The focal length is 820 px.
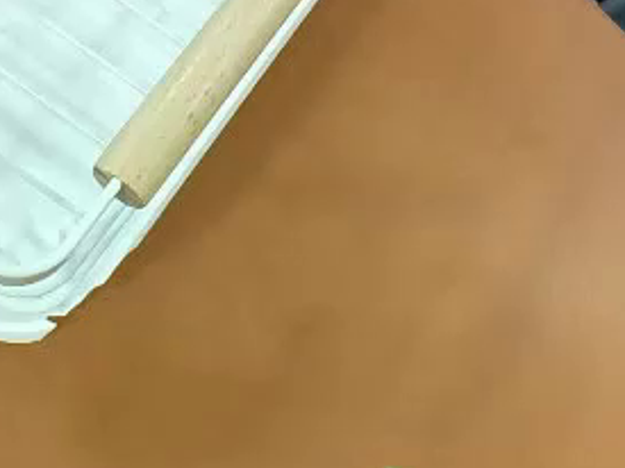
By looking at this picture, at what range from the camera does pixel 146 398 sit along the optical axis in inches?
11.76

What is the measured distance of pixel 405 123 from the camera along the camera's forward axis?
35.7 cm

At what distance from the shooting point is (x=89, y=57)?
303 millimetres

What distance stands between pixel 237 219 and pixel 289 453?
9.4 centimetres

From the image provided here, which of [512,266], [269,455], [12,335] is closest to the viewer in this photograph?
[12,335]

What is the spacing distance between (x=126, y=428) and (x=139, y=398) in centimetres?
1.2

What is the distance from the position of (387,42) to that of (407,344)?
0.432ft

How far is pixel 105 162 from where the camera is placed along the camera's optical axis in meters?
0.172

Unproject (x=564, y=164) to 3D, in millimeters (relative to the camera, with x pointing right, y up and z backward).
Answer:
(122, 34, -385)

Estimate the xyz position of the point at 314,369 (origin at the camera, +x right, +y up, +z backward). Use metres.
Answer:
(0.002, -0.053, -0.324)

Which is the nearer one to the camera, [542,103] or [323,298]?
[323,298]

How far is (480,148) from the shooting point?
0.369m

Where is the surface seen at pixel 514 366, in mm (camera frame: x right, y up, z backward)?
(91, -57, -357)

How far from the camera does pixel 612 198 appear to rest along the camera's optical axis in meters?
0.393

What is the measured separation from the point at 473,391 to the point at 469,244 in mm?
64

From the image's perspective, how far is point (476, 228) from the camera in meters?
0.361

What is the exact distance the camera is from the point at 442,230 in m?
0.354

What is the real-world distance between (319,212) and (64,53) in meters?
0.119

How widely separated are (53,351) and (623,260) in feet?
0.887

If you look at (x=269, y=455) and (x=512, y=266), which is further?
(x=512, y=266)

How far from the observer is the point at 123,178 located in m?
0.171

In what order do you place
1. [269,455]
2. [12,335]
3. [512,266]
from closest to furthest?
[12,335]
[269,455]
[512,266]
